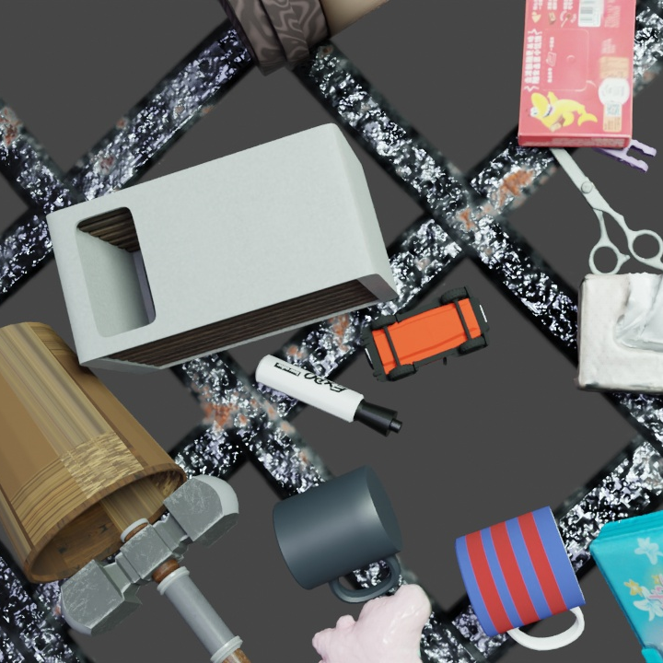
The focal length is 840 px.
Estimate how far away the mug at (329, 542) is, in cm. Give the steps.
Opposite edges: (322, 483), (371, 599)
Physical span ≈ 9.8 cm
Apparent span = √((371 - 322)² + (599 - 483)²) = 126 px
Distance from the camera = focal length · physical span / apparent span = 840 · 9.8 / 126 = 65.3 cm
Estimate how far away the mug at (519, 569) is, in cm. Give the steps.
Opposite edges: (499, 523), (545, 650)
Physical span ≈ 10.2 cm
Apparent span = √((545 - 499)² + (650 - 523)²) = 135 px
Distance from the camera = focal length · physical span / apparent span = 840 · 10.2 / 135 = 63.5 cm
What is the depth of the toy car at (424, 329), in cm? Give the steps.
Opposite edges: (367, 356), (483, 313)
Physical span ≈ 9.9 cm
Apparent span = √((483 - 367)² + (356 - 313)²) = 124 px
Distance from the camera = focal length · physical span / apparent span = 840 · 9.9 / 124 = 67.1 cm
